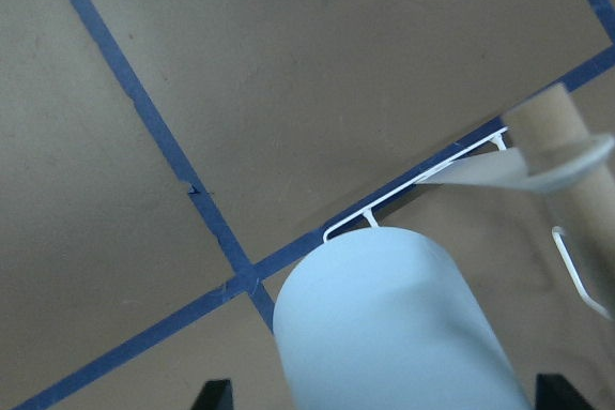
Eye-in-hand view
Question: Sideways distance, fingertips to the IKEA cup @ (405, 369)? Give it in cm.
Answer: right: 0.4

Question: How much should the hand move up or down, in its own frame, to line up with the IKEA cup @ (405, 369)? Give it in cm.
Answer: up: 2.1

